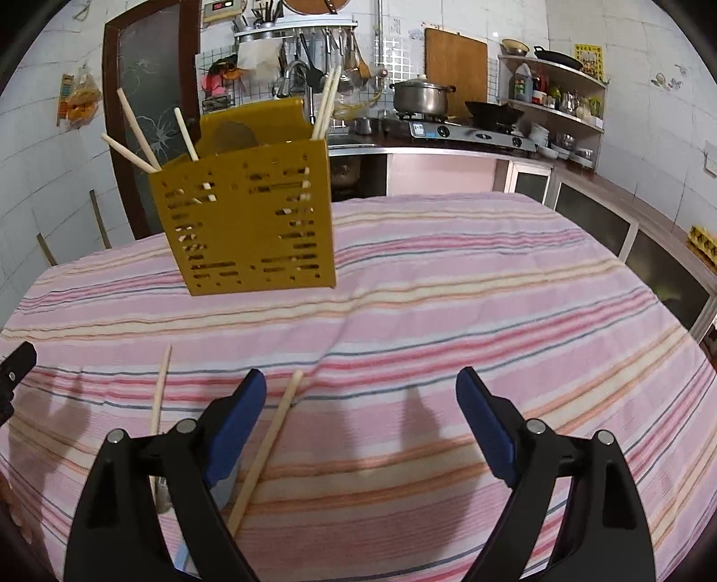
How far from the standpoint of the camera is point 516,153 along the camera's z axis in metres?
1.03

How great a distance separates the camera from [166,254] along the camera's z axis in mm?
296

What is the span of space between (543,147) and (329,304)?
5.765 feet

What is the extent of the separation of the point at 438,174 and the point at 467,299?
96.4 cm

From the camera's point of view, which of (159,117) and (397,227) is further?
(159,117)

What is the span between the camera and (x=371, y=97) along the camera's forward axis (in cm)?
117.5

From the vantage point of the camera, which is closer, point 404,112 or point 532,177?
point 404,112

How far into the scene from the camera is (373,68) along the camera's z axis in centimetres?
105.9

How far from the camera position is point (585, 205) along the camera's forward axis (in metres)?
0.93

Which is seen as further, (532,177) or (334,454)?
(532,177)

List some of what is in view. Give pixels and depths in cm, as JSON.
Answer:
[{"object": "striped tablecloth", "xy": [447, 291], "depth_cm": 23.0}, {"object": "thinner chopstick", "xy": [160, 389], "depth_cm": 15.2}, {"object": "yellow perforated holder", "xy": [248, 220], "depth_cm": 20.0}]

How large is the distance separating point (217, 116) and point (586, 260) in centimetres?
45.1

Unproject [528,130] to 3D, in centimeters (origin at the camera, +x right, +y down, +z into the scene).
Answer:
(114.6, -111.0, 137.7)

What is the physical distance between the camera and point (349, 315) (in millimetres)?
211

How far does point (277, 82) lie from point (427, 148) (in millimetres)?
831

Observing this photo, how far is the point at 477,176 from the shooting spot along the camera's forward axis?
3.537 ft

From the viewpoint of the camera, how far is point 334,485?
4.53 inches

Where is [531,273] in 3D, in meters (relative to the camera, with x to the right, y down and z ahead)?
(0.180, -0.021, 0.249)
